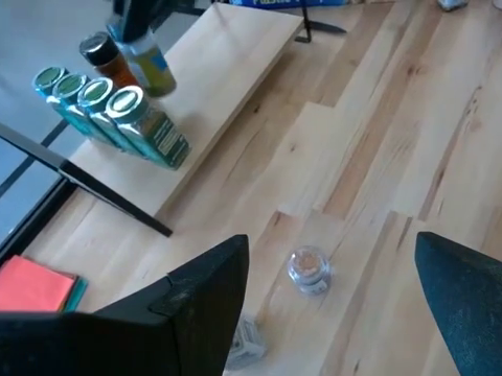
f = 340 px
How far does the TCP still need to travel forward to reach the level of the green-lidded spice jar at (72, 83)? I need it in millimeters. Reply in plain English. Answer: The green-lidded spice jar at (72, 83) lies ahead of the gripper tips, along the gripper axis, by 323mm.
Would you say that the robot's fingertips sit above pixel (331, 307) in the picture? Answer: Yes.
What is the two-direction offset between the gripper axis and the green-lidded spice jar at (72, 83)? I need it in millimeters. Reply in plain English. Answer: To center the green-lidded spice jar at (72, 83) on the tool axis, the gripper moves 280mm left and 40mm up.
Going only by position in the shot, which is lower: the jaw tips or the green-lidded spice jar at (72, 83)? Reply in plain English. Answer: The jaw tips are lower in the shot.
